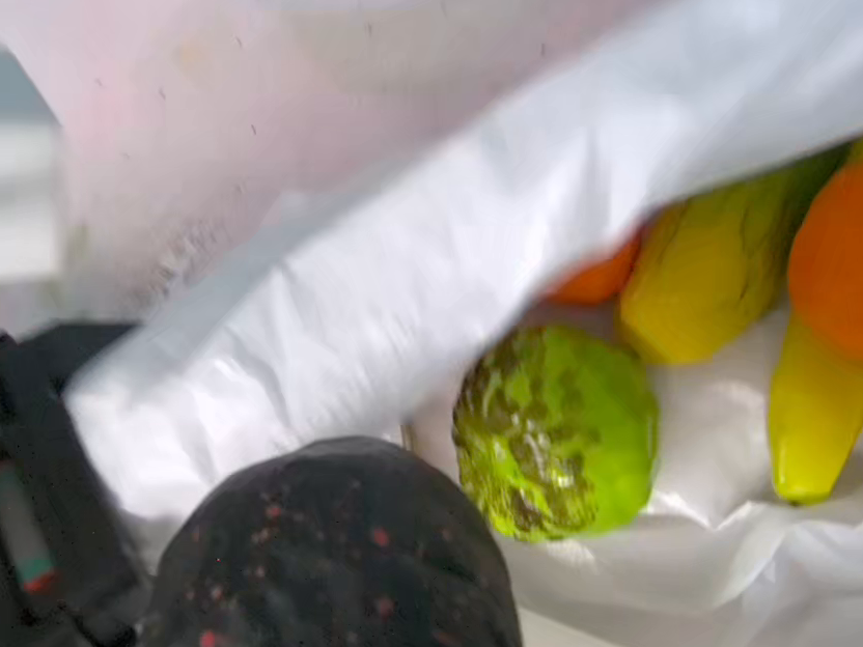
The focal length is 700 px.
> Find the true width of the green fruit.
2.8 inches or so.
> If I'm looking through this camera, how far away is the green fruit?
The depth is 9.8 inches.
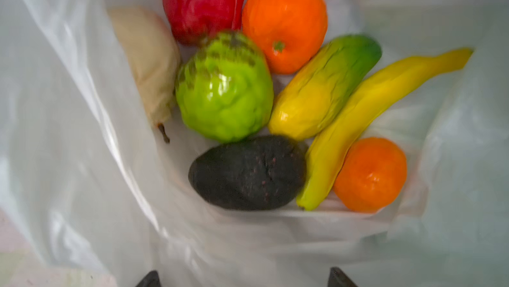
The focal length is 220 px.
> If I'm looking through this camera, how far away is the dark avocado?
The depth is 5.6 inches.
